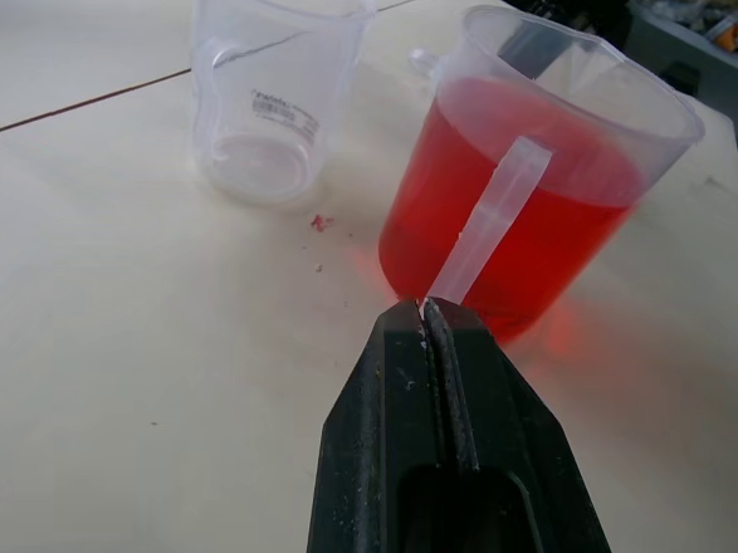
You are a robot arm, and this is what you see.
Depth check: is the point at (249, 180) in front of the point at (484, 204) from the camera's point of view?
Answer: nope
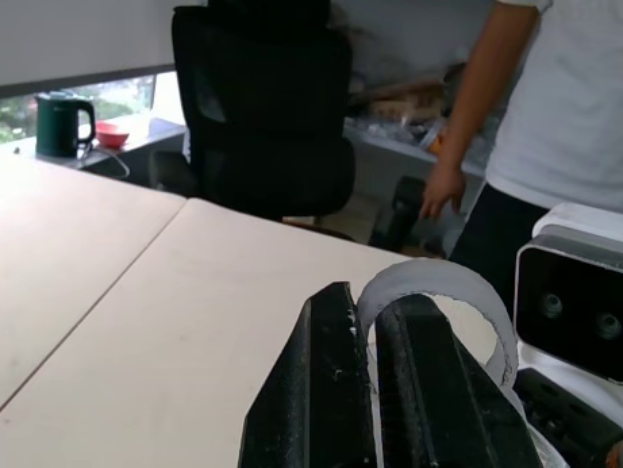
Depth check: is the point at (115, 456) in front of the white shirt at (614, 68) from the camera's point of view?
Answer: yep
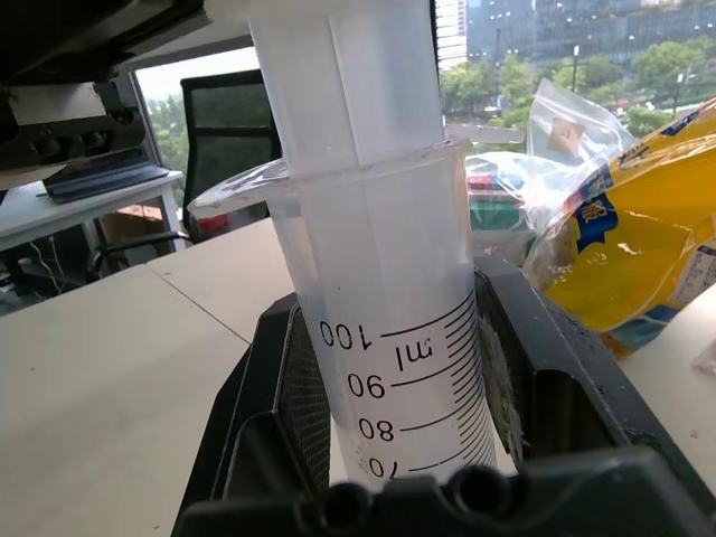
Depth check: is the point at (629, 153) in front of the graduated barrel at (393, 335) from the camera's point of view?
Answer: nope
